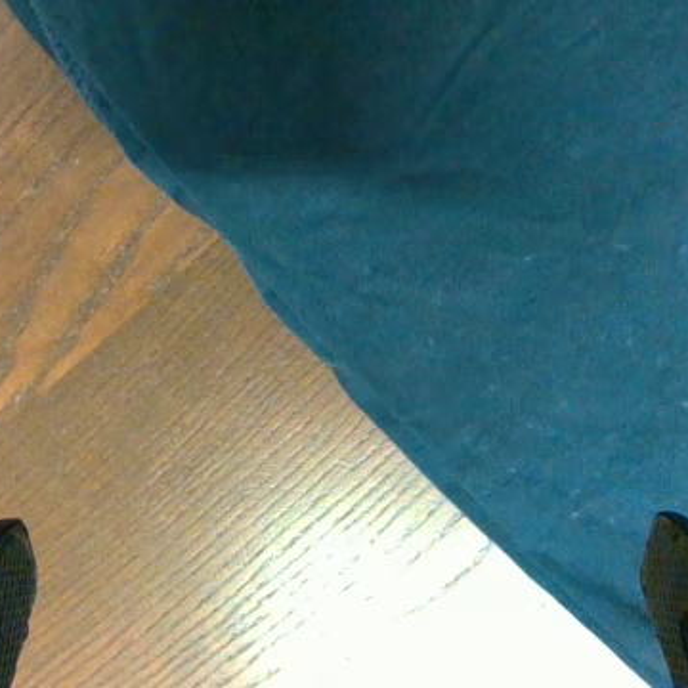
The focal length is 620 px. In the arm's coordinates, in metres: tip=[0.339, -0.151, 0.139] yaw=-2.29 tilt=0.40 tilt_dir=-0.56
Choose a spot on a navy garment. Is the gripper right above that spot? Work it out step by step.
Navy garment: at (578, 209)
Where the gripper would land: (360, 415)
Error right in the image: about 0.078 m
Error up in the image: about 0.078 m
Image right, in the arm's axes = (cos(yaw), sin(yaw)) = (cos(-2.29), sin(-2.29)) = (-0.659, -0.752)
Image up, in the arm's axes = (-sin(yaw), cos(yaw)) = (0.752, -0.659)
Move = error right * image right + error up * image up = 0.078 * (-0.659, -0.752) + 0.078 * (0.752, -0.659) = (0.007, -0.110) m
Goal = tip + move = (0.339, -0.151) + (0.007, -0.110) = (0.346, -0.261) m
Distance to move = sqrt(0.007^2 + (-0.110)^2) = 0.110 m
Lined up (within 0.02 m)? 0.110 >= 0.02, so no
